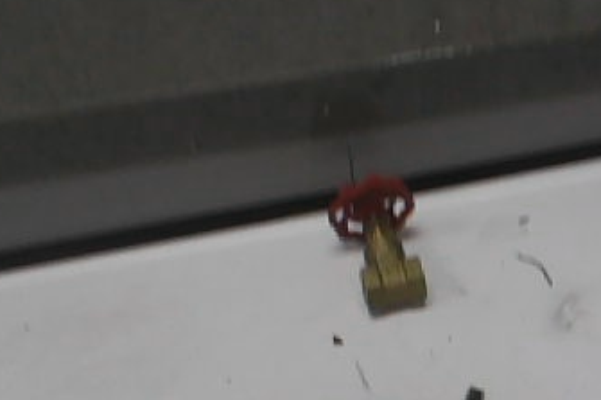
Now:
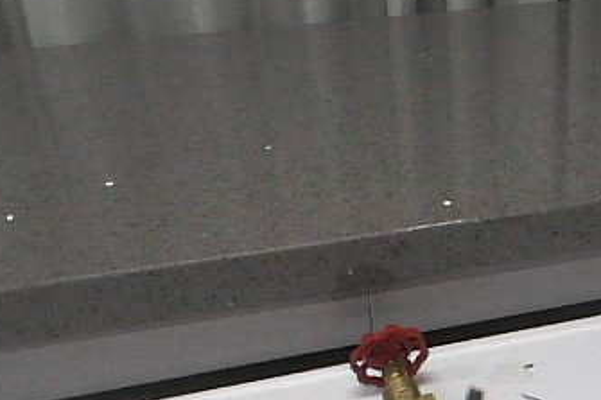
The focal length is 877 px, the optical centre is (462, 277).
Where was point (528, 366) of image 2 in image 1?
[523, 221]
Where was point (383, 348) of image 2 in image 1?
[364, 203]
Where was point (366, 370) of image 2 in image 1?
[346, 225]
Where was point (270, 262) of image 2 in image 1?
[234, 100]
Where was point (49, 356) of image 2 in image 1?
out of view
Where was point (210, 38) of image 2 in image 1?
out of view
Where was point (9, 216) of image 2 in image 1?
out of view
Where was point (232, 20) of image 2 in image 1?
out of view
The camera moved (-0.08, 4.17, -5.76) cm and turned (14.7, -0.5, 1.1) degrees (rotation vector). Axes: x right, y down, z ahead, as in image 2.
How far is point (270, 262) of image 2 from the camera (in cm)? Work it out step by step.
Same point in image 1: (234, 100)
Lens distortion: small
With the camera's turn undone = (234, 100) rotated by (-14.7, 0.5, -1.1) degrees = (245, 332)
Parallax in y = 332 - 262 = 70 px
Pixels from centre = 332 - 277 = 55 px
Depth = (focal length * move down - pixels from centre * move ahead) / parallax = (877 * 4.17 - 55 * (-5.76)) / 70 = (3657.09 - (-316.8)) / 70 = 3973.89 / 70 = 56.8 cm
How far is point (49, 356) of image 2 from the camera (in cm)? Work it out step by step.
Same point in image 1: out of view, so can't triangulate
Depth by eye ~ 55.9 cm
